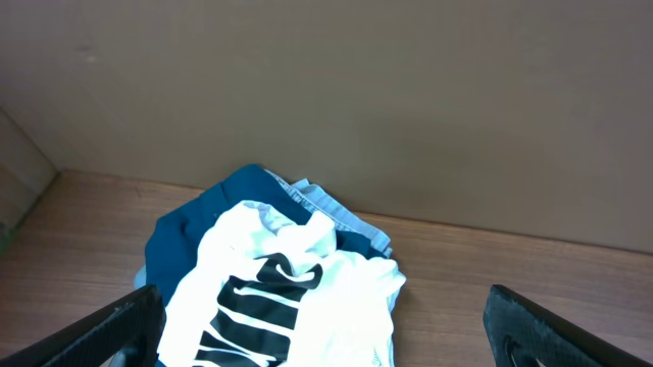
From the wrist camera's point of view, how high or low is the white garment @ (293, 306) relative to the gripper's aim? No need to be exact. down by 184mm
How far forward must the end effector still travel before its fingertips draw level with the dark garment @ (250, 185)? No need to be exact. 307mm
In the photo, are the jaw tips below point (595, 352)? no
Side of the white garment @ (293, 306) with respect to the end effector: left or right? left
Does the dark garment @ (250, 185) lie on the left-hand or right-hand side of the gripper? left
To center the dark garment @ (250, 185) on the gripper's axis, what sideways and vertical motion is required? left by 97mm, down by 114mm
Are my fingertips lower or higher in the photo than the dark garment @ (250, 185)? lower
